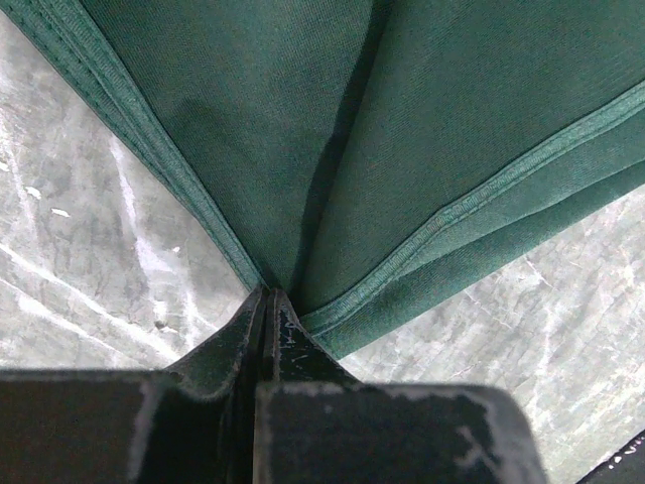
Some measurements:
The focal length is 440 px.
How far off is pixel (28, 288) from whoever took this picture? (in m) 0.131
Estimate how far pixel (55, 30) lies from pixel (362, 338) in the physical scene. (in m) 0.132
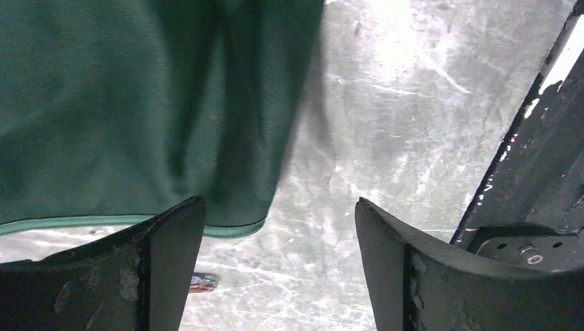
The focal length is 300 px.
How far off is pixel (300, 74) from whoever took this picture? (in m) 0.134
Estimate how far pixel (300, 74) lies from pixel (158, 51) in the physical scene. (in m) 0.063
